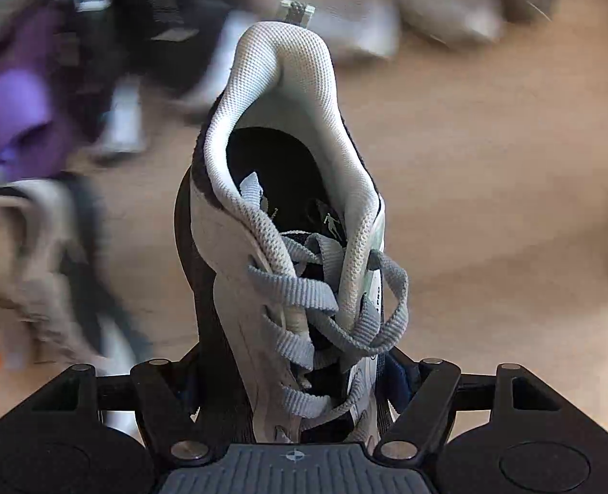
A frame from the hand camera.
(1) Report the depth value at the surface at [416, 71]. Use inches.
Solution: 9.9
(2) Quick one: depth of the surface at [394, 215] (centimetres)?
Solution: 26.2
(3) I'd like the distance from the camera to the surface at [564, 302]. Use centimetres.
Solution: 24.5
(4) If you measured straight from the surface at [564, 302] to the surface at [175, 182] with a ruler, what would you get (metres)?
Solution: 0.347
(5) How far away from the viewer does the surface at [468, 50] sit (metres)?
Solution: 0.244
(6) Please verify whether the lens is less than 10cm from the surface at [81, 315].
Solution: Nope
